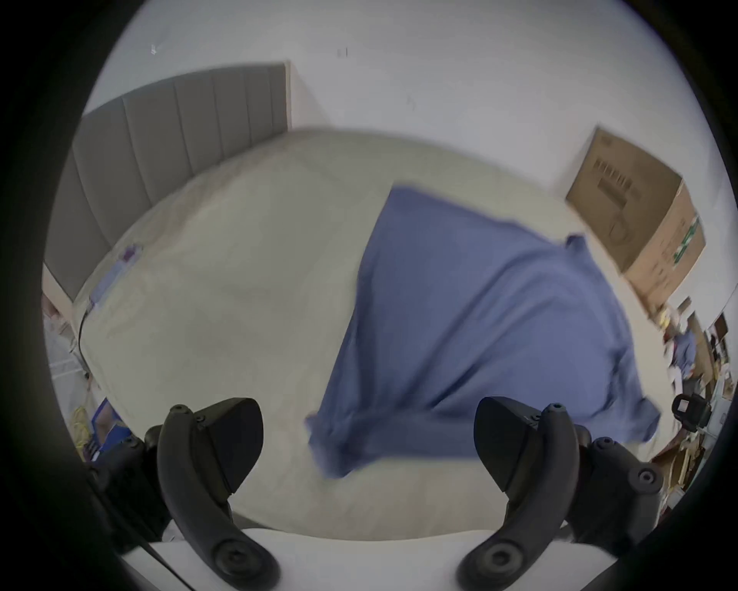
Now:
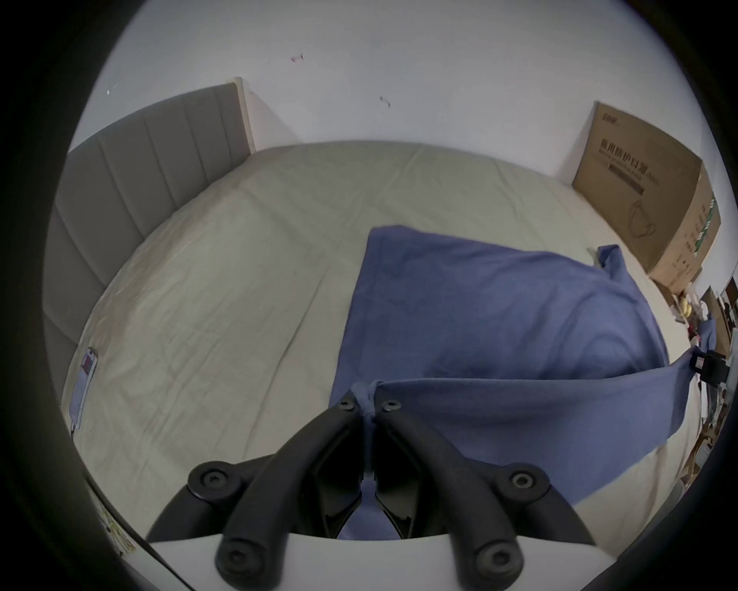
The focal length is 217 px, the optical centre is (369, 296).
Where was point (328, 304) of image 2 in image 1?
[364, 215]
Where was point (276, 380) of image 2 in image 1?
[328, 244]
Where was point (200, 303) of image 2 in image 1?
[265, 208]
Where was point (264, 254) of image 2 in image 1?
[317, 188]
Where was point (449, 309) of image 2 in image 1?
[441, 229]
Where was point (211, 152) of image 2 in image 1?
[259, 119]
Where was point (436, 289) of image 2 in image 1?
[434, 219]
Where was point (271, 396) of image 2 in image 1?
[324, 251]
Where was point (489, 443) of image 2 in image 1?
[466, 298]
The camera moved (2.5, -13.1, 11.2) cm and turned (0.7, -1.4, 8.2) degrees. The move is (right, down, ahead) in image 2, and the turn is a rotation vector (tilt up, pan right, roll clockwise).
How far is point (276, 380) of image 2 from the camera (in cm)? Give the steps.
Match in image 1: (328, 244)
Lens distortion: too large to triangulate
Depth by eye ≈ 17.1 cm
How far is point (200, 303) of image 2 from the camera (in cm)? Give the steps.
Match in image 1: (265, 208)
Lens distortion: too large to triangulate
Depth by eye ≈ 22.3 cm
